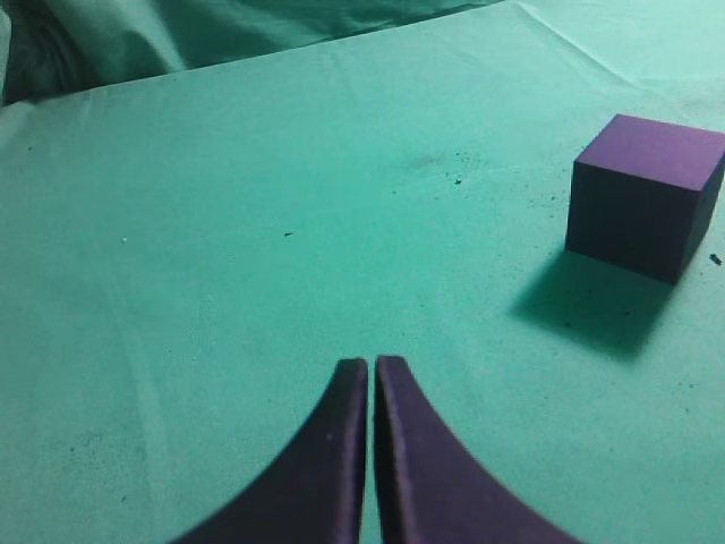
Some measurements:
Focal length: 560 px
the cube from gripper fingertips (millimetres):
225
